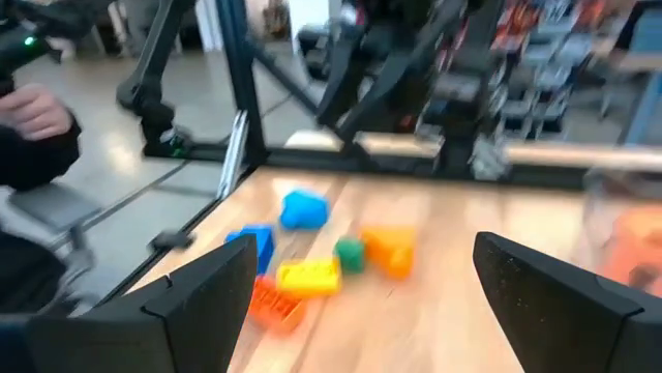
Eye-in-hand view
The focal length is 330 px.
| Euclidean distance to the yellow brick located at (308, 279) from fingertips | 26 cm |
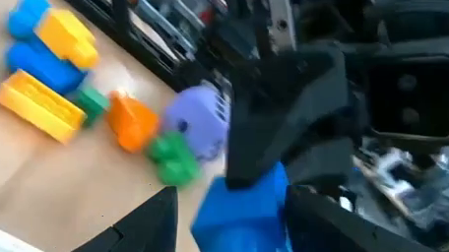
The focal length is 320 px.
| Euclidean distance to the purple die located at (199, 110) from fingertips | 29 cm |
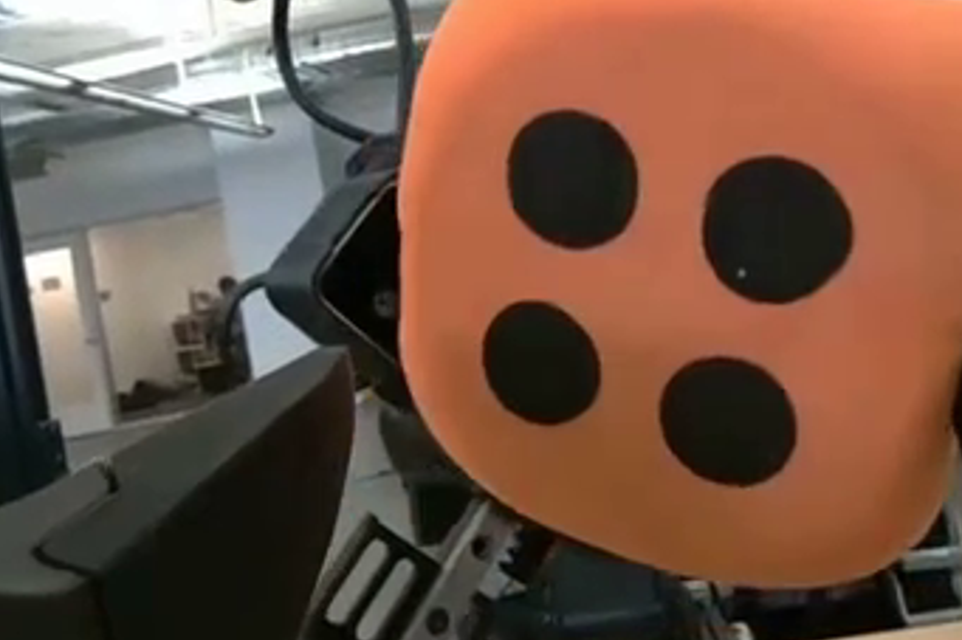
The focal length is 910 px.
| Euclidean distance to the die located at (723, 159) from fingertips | 3 cm |
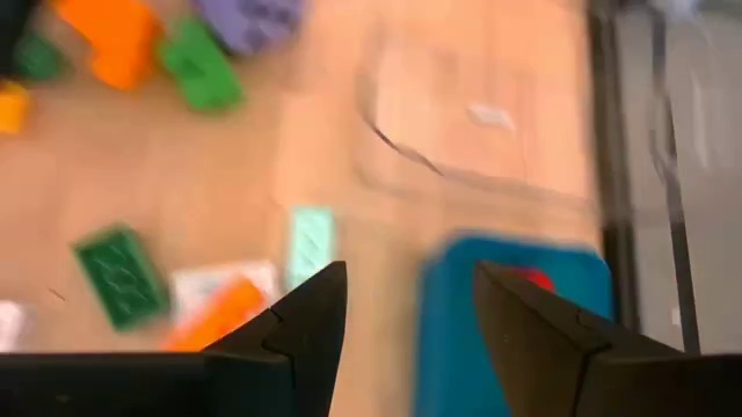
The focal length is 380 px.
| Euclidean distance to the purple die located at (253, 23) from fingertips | 24 cm |
